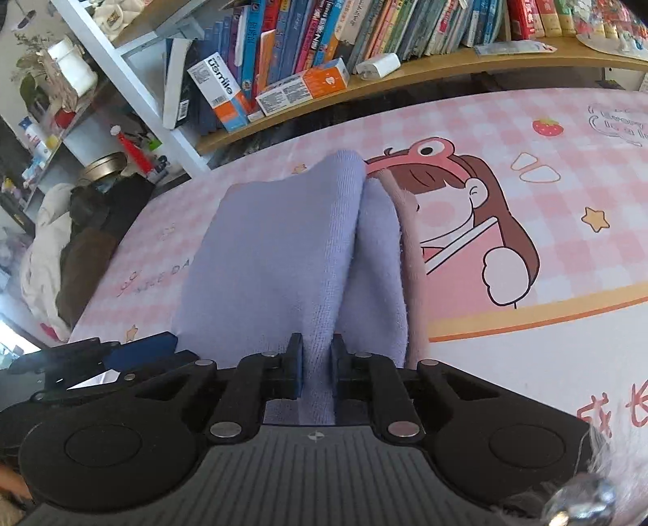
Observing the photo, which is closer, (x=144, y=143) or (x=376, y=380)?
(x=376, y=380)

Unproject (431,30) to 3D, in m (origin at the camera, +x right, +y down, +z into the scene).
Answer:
(0.172, -0.355, 0.316)

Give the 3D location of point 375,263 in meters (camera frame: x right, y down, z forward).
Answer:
(0.030, -0.004, 0.146)

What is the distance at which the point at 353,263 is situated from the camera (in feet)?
0.51

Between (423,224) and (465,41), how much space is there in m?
0.36

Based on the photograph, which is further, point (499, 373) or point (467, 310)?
point (467, 310)

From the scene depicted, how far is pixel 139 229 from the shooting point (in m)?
0.53

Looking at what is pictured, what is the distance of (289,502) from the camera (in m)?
0.04

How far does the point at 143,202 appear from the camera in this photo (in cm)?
62.2

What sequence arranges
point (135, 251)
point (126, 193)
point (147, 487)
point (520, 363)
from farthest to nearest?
point (126, 193) → point (135, 251) → point (520, 363) → point (147, 487)

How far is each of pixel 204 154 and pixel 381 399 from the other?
1.882ft

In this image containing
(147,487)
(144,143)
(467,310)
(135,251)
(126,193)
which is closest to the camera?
(147,487)

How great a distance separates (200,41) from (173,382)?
564mm

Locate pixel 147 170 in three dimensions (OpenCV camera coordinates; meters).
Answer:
(-0.370, -0.224, 0.574)

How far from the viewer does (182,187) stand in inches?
21.65

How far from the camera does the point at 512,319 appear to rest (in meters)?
0.15

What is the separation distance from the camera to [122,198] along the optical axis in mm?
586

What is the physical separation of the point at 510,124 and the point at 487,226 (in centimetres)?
16.1

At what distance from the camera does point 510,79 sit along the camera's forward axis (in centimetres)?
38.4

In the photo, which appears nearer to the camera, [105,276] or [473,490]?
[473,490]

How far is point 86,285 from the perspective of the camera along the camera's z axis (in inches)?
18.38

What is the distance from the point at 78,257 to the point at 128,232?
0.13 m

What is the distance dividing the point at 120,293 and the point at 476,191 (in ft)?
1.60
